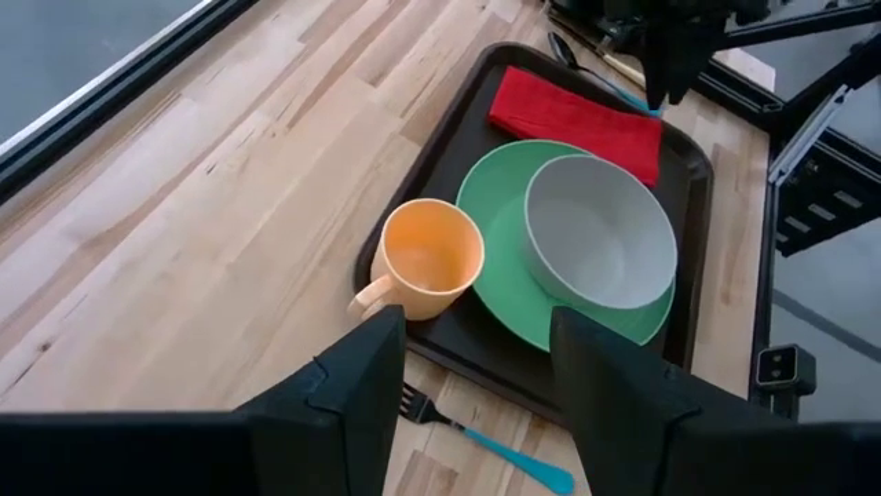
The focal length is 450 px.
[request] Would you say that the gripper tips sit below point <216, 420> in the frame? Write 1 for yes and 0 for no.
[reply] 0.
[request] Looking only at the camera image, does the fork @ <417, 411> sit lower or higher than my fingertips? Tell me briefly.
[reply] In the camera image, the fork @ <417, 411> appears lower than the fingertips.
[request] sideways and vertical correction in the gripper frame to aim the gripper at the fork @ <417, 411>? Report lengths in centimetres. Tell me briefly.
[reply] Shift 3.3 centimetres left and 20.9 centimetres down.
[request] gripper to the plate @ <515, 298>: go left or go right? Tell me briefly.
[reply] Measured against the claw, the plate @ <515, 298> lies right.
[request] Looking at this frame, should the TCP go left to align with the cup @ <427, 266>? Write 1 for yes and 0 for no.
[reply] 1
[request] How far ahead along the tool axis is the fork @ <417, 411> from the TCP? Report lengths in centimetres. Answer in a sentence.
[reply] Along where the gripper points, the separation between its tips and the fork @ <417, 411> is 22.2 centimetres.
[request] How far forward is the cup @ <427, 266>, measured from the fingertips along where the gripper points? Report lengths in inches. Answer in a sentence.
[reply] Depth-wise, along the approach, the cup @ <427, 266> lies in front of the fingers by 12.2 inches.
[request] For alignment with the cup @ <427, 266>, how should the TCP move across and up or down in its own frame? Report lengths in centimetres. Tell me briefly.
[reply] It's 2.7 centimetres left and 10.8 centimetres down.
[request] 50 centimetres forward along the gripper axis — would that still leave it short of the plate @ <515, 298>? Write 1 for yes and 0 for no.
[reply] 0
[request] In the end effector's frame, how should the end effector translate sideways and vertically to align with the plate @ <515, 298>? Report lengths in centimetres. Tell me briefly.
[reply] Shift 6.3 centimetres right and 14.6 centimetres down.
